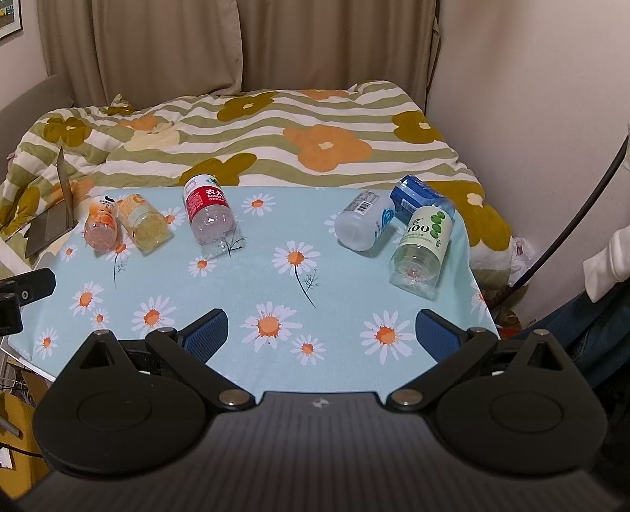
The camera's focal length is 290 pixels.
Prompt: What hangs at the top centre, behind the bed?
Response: a brown curtain

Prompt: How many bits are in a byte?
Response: eight

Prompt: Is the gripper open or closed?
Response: The gripper is open.

Prompt: Check the length of the object @ (364,225). Roughly is fine.
Response: Around 4 inches

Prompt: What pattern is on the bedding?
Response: stripes and large flowers

